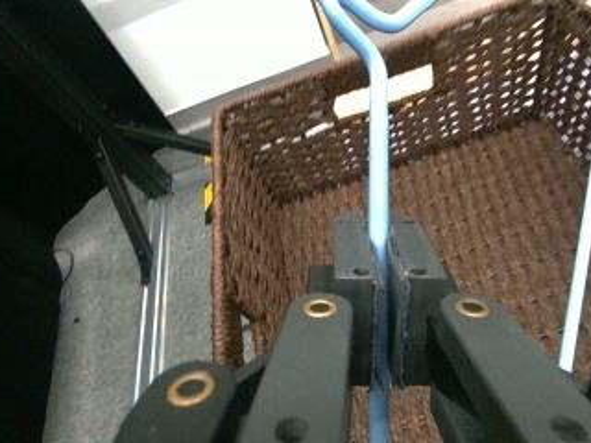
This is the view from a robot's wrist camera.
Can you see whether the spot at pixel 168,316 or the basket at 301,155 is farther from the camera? The spot at pixel 168,316
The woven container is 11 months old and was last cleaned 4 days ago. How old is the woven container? 11 months
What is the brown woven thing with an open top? A basket
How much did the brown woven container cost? I can't tell that from the photo.
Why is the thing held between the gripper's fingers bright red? It isn't red; it's light blue.
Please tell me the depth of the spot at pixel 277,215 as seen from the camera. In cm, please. 37.1 cm
